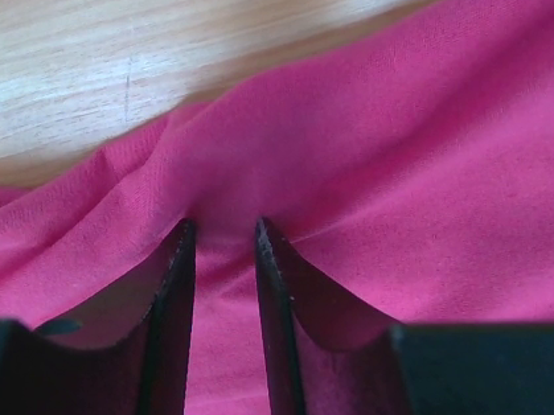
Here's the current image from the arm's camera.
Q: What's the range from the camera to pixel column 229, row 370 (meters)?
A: 0.173 m
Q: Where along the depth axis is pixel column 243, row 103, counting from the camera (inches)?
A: 4.9 in
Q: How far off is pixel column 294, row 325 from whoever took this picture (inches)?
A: 3.1 in
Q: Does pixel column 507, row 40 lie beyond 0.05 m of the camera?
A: yes
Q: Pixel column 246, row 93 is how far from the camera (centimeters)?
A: 12.4 cm
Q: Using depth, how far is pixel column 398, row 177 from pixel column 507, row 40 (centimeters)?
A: 4.0 cm
